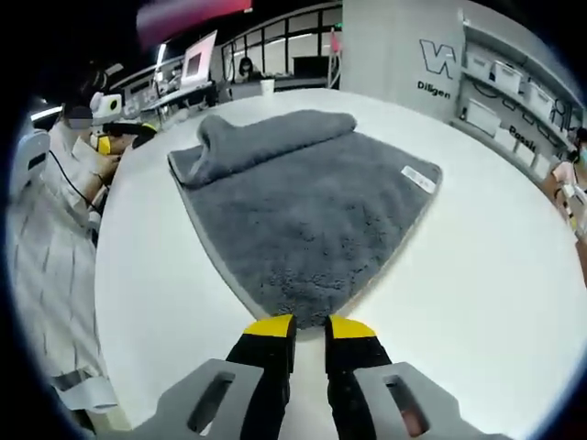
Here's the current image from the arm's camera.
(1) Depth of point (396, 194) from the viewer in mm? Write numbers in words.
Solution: two hundred fourteen millimetres
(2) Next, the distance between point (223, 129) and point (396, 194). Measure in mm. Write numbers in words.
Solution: three hundred two millimetres
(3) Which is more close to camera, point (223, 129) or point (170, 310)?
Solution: point (170, 310)
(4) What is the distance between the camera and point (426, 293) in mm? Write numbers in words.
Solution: one hundred thirty-five millimetres
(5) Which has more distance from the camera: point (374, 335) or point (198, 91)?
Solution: point (198, 91)
